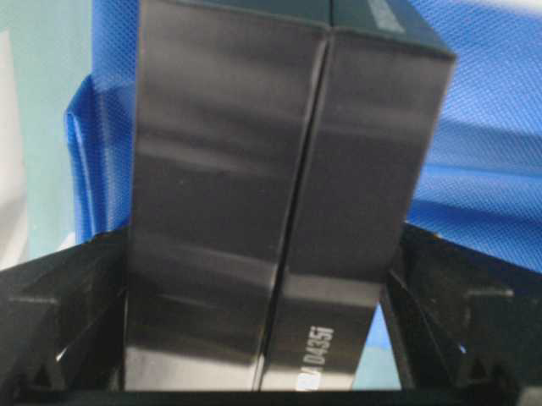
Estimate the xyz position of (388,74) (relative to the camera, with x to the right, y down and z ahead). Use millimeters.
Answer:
(19, -20, 85)

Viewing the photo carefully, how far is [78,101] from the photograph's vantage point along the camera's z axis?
16.8 centimetres

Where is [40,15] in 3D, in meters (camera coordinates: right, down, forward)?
(-0.060, -0.050, 0.146)

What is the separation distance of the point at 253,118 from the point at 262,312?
4.1cm

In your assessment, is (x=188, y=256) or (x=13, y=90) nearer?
(x=188, y=256)

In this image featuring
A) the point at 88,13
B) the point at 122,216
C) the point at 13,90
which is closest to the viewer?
the point at 13,90

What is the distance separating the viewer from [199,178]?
0.314 ft

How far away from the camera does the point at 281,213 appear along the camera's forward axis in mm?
98

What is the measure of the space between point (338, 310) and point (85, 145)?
10.4 centimetres

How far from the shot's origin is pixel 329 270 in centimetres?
10.3

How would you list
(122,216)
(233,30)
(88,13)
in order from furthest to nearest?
(122,216) > (88,13) > (233,30)

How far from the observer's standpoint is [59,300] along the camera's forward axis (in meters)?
0.093

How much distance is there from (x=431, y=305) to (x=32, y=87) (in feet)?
0.382

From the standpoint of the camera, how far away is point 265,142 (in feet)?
0.301

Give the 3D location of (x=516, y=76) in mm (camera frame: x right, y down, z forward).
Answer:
(77, -39, 167)

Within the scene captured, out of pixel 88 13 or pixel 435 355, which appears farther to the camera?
pixel 88 13

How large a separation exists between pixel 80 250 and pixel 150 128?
0.130 ft

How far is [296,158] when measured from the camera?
0.304 ft

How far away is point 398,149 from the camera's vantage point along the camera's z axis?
9.0cm

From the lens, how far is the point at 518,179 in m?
0.188

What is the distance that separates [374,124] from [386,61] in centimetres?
1.0

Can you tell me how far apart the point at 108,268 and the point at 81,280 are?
0.012 metres

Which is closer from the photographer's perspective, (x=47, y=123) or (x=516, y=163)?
(x=47, y=123)
